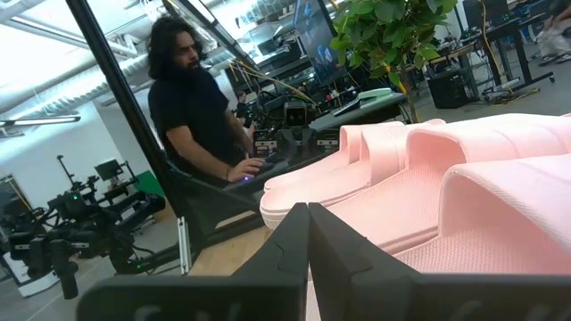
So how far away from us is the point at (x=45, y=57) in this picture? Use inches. 168 inches.
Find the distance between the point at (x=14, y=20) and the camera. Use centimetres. 361 centimetres.
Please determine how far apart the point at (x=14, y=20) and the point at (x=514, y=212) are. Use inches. 206 inches.
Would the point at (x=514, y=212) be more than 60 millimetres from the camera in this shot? Yes.
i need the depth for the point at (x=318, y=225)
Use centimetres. 9 centimetres.
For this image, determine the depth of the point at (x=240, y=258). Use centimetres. 66 centimetres.
